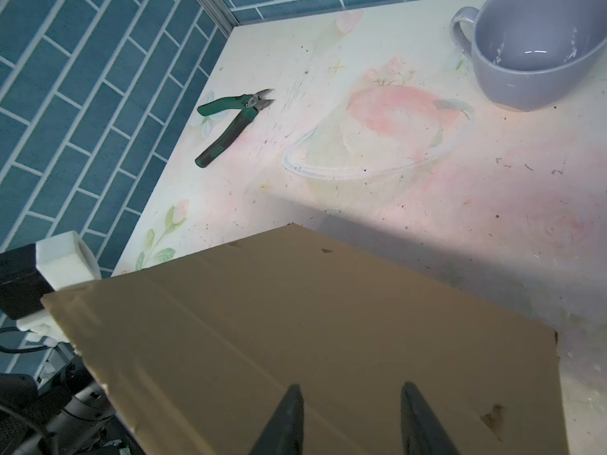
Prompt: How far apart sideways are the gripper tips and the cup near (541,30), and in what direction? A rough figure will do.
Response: 21 centimeters right

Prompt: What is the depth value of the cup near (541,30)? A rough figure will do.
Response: 30 centimeters

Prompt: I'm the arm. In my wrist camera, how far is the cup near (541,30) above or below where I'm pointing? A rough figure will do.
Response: 15 centimeters up

